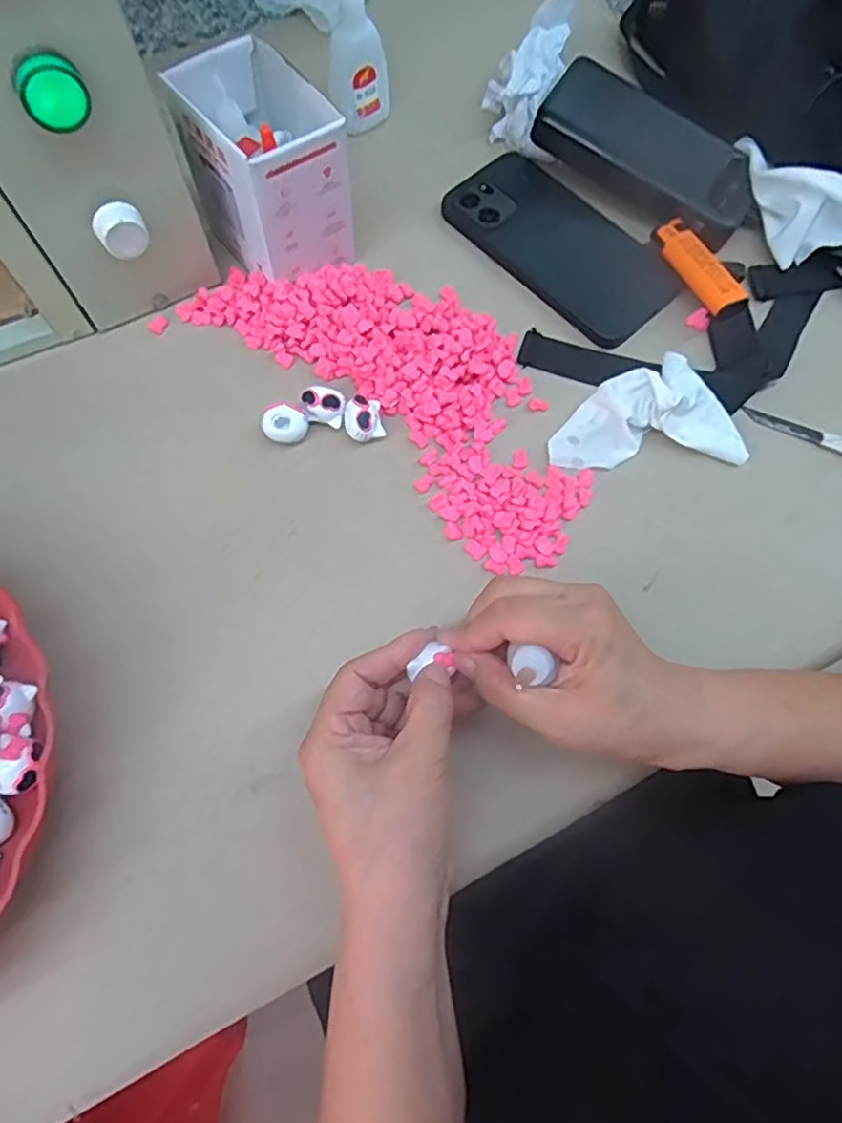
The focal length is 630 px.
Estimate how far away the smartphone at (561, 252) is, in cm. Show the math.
Edges: (475, 175), (652, 319)
Actual size across the line of sight ≈ 15.7 cm
Size in the image = √((652 − 475)² + (319 − 175)²) = 228 px
Depth = focal length × actual size ÷ size in the image = 630 × 15.7 ÷ 228 = 43.4 cm
